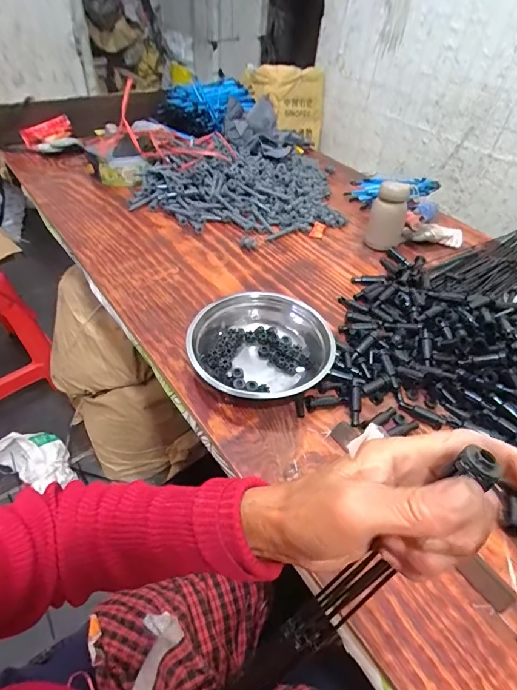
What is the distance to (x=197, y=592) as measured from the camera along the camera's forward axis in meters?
0.571

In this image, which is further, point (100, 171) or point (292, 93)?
point (292, 93)

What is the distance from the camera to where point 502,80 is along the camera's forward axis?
1.612 m

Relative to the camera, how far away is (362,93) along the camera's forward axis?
2.185 meters

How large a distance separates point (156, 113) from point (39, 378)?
3.454ft

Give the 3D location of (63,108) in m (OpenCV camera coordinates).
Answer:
(-0.584, -0.708, 1.187)

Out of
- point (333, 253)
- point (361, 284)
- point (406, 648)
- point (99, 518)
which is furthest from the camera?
point (333, 253)

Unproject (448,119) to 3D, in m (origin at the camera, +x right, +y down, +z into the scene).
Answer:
(0.867, -1.032, 1.802)

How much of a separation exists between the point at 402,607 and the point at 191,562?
26.5cm

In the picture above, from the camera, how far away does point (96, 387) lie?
1091 millimetres

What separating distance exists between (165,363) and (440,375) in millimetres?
440

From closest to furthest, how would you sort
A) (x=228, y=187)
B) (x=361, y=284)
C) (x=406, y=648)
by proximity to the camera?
(x=406, y=648) < (x=361, y=284) < (x=228, y=187)

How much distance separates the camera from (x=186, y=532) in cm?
26.7

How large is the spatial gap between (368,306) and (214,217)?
44.5cm

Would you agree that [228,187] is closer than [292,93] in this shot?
Yes

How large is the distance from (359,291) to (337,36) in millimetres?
2013

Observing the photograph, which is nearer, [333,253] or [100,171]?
[333,253]

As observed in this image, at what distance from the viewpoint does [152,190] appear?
99.6cm

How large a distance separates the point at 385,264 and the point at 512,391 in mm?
398

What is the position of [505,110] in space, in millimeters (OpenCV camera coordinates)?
(1006, -956, 1604)

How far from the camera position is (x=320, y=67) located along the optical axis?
7.472 feet

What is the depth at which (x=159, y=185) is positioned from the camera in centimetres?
100.1

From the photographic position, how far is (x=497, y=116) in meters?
1.637
